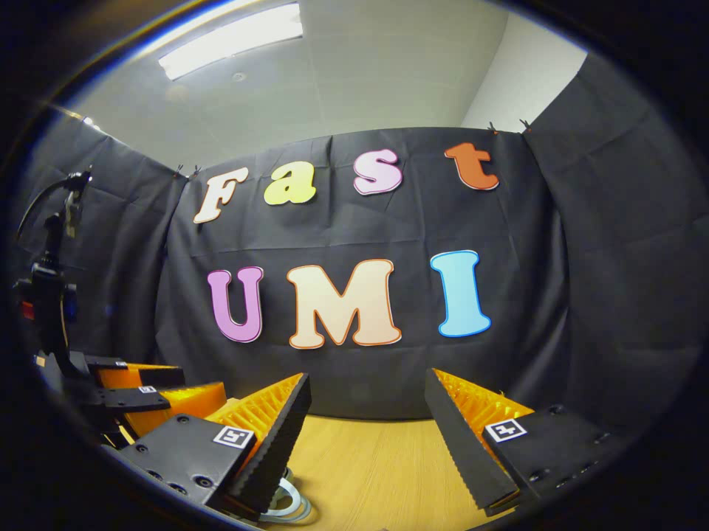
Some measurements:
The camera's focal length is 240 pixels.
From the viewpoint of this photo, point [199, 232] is 92.3 cm away.
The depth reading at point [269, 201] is 92.1 cm.
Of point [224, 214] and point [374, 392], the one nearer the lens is point [374, 392].
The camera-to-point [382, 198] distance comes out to 85.4 cm.
